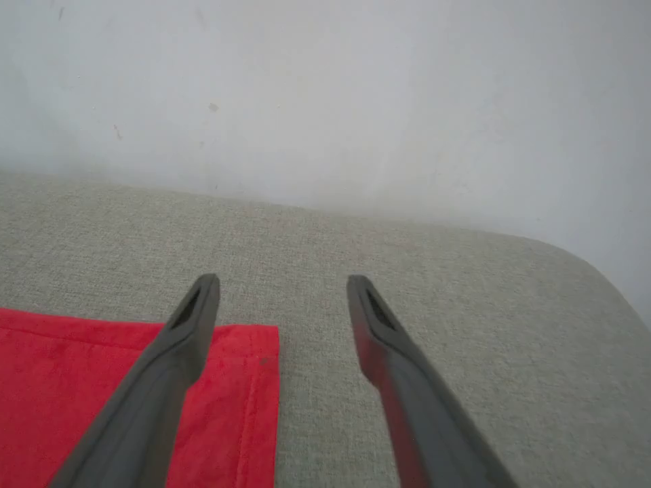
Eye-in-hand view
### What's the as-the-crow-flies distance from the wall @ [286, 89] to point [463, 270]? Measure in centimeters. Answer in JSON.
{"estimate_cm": 25.5}

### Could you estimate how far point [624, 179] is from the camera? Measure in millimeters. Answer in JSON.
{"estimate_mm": 435}

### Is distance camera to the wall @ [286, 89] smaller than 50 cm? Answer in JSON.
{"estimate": true}

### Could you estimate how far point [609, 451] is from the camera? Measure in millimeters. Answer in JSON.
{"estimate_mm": 212}

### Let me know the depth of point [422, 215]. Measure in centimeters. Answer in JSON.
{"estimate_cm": 48.0}

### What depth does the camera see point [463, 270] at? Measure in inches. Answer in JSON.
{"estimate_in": 12.3}

